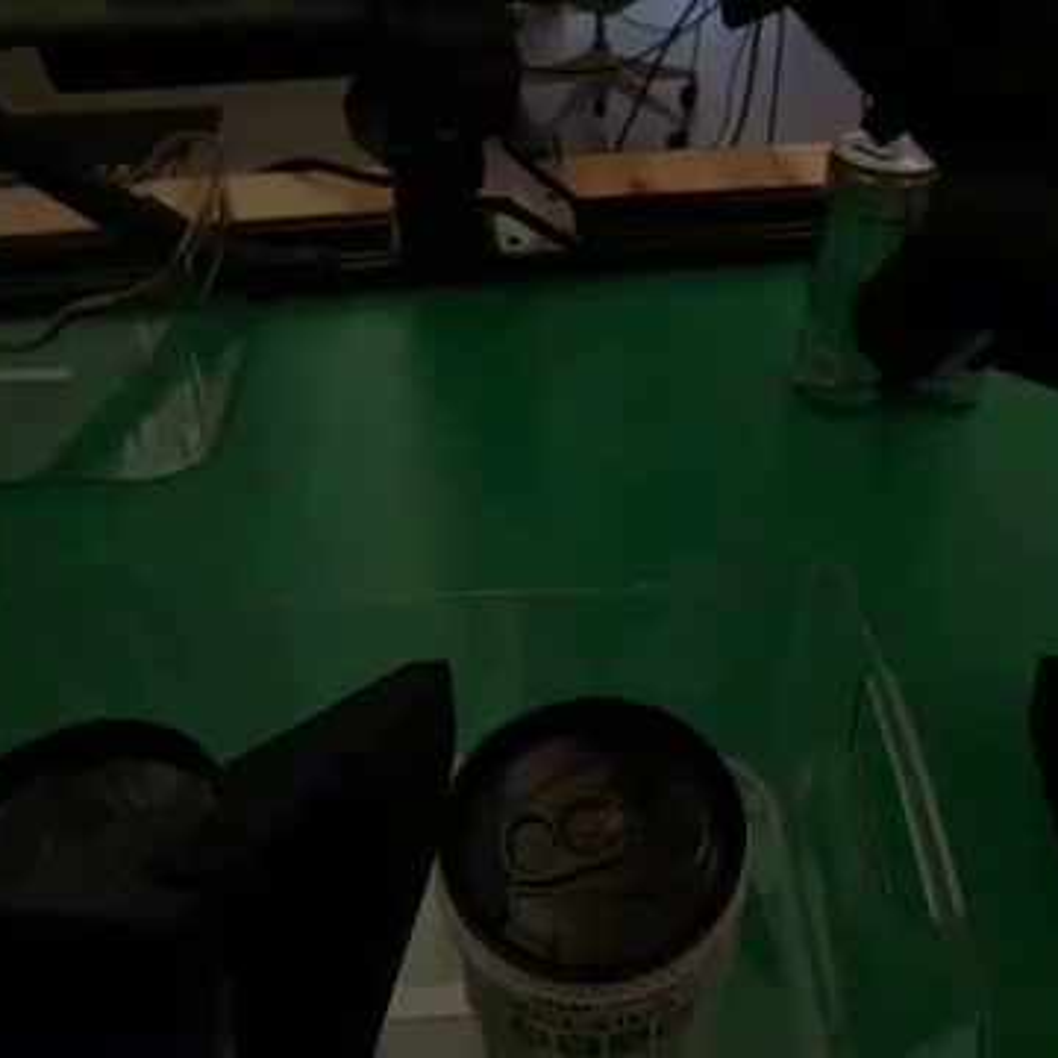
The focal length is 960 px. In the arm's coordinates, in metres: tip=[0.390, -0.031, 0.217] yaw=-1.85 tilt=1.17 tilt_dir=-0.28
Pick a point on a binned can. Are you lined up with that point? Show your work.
Binned can: at (592, 853)
Spot straight below the gripper: (692, 944)
Offset right in the picture ≈ -0.017 m
Offset up in the picture ≈ 0.016 m
Picture right, in the arm's axes = (cos(yaw), sin(yaw)) = (cos(-1.85), sin(-1.85)) = (-0.276, -0.961)
Picture up, in the arm's axes = (-sin(yaw), cos(yaw)) = (0.961, -0.276)
Move = offset right * picture right + offset up * picture up = -0.017 * (-0.276, -0.961) + 0.016 * (0.961, -0.276) = (0.020, 0.012) m
Goal = tip + move = (0.390, -0.031) + (0.020, 0.012) = (0.410, -0.019) m
Distance to move = sqrt(0.020^2 + 0.012^2) = 0.023 m
Lined up (within 0.02 m)? 0.023 >= 0.02, so no
